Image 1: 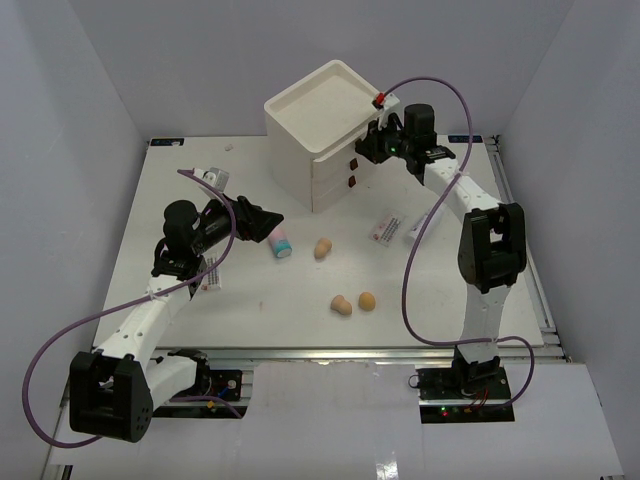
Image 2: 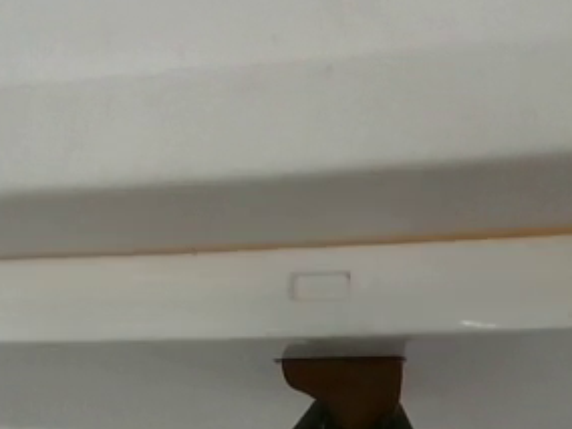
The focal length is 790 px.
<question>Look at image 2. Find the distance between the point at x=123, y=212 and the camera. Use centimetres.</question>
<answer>Around 10.8 cm.</answer>
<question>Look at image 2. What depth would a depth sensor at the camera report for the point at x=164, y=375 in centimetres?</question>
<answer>Estimated at 13.1 cm.</answer>
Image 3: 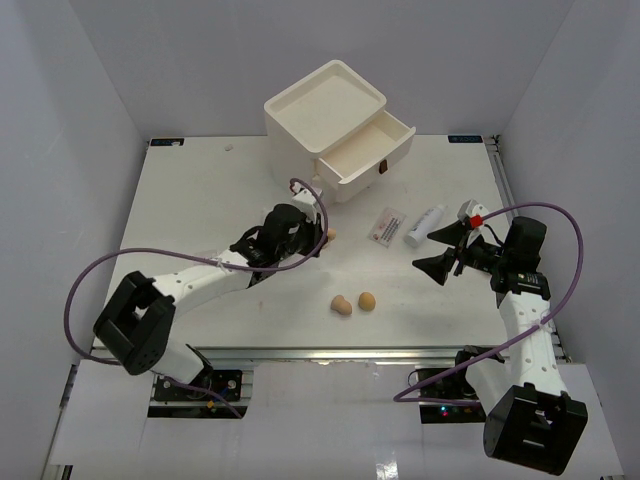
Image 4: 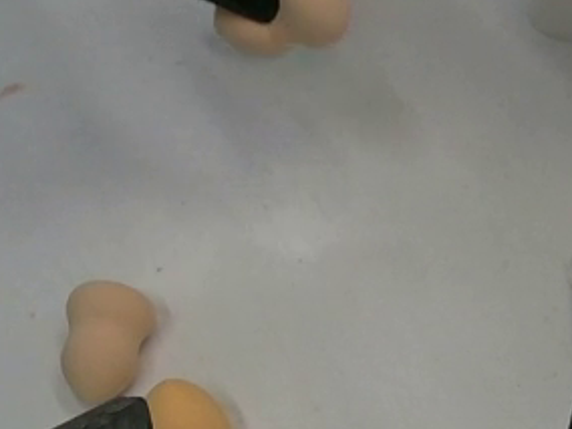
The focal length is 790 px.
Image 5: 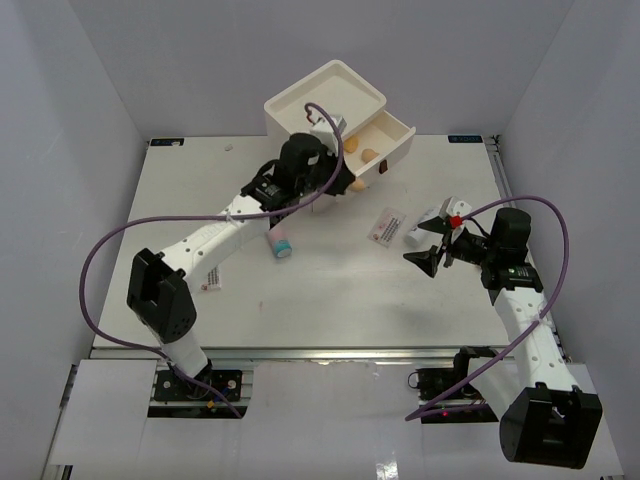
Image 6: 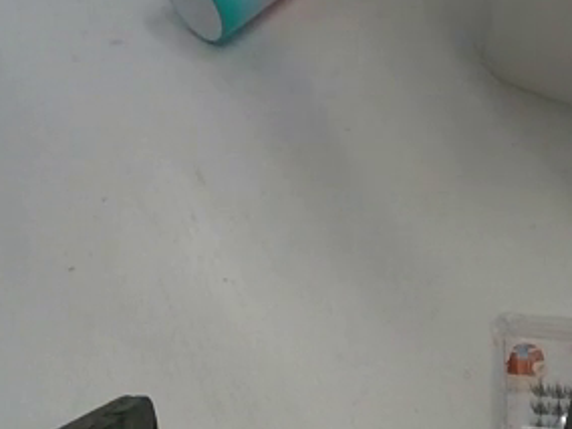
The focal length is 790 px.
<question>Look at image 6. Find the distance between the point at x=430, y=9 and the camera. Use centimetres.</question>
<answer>I'd say 48.6 cm.</answer>
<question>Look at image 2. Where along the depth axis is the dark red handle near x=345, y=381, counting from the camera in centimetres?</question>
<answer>Its depth is about 12.1 cm.</answer>
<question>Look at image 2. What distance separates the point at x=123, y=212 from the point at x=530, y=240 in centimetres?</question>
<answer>Best guess: 5.4 cm.</answer>
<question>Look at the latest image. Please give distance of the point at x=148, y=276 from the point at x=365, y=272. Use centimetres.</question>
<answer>About 10.3 cm apart.</answer>
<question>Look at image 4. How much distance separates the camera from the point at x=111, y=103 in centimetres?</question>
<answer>About 48.6 cm.</answer>
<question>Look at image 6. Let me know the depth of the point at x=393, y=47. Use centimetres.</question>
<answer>The point at x=393, y=47 sits about 46.8 cm away.</answer>
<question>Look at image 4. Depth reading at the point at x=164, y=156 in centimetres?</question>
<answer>Close to 45.4 cm.</answer>
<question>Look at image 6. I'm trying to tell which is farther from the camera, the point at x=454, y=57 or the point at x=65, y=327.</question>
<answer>The point at x=454, y=57 is further away.</answer>
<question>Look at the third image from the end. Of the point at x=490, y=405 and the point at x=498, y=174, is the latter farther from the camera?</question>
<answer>yep</answer>
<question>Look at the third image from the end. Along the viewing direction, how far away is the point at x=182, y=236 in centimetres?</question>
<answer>42.0 cm from the camera.</answer>
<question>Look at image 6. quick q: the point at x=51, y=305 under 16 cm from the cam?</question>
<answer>nope</answer>
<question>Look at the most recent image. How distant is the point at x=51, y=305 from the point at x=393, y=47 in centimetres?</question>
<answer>Around 23.7 cm, point to point.</answer>
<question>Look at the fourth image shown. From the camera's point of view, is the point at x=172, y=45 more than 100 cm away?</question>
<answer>nope</answer>
